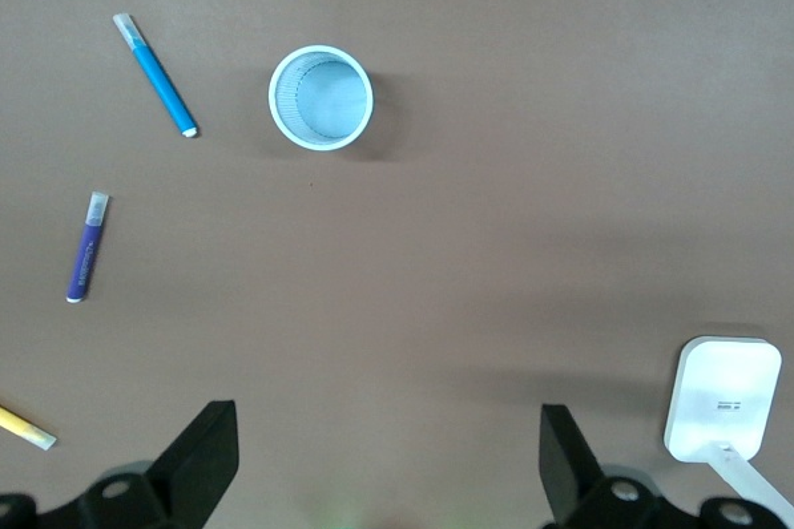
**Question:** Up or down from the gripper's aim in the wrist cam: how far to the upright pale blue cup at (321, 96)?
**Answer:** Up by 0.154 m

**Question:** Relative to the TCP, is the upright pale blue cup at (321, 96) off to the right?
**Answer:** No

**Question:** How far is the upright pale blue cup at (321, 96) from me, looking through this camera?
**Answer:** 0.537 m

